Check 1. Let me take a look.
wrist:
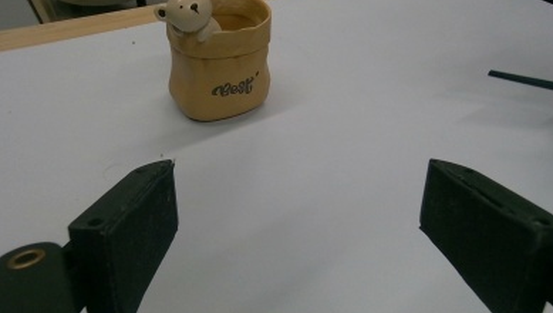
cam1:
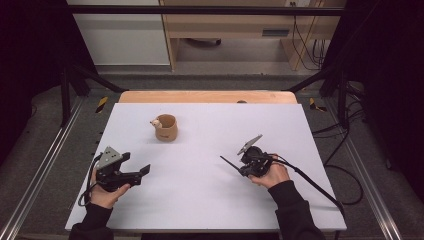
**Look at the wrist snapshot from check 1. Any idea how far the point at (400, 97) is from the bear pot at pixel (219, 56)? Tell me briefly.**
Best guess: 18.2 cm.

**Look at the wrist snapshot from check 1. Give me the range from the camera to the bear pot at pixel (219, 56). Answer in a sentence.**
Its depth is about 21.3 cm.

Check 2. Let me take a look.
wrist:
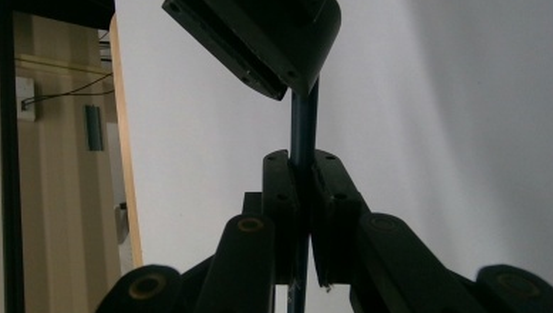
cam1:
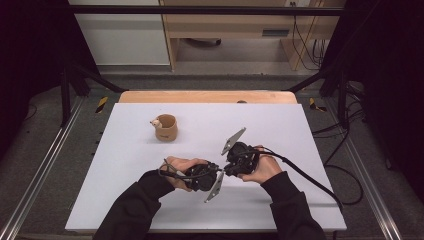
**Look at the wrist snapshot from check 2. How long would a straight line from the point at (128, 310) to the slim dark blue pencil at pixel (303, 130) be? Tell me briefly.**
Around 5.7 cm.

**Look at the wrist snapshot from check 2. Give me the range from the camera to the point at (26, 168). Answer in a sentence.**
That's 112.4 cm.

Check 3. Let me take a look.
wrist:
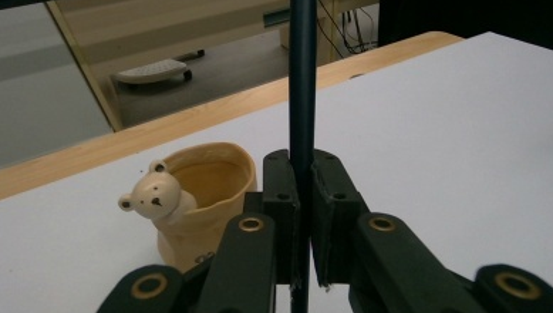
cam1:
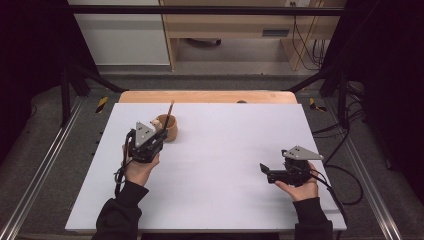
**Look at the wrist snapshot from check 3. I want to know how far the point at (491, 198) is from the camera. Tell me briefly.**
Estimated at 27.0 cm.

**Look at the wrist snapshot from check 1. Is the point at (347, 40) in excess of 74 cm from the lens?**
No.

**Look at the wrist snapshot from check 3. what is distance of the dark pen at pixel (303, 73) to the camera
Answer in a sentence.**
The depth is 8.3 cm.

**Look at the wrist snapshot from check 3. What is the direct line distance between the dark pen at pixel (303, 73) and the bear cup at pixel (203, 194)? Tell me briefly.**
Somewhere around 18.6 cm.

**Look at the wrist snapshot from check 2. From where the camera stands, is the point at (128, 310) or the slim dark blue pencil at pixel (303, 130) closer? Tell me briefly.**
The point at (128, 310).

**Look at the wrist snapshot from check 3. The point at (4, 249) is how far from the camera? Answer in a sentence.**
It's 26.7 cm away.

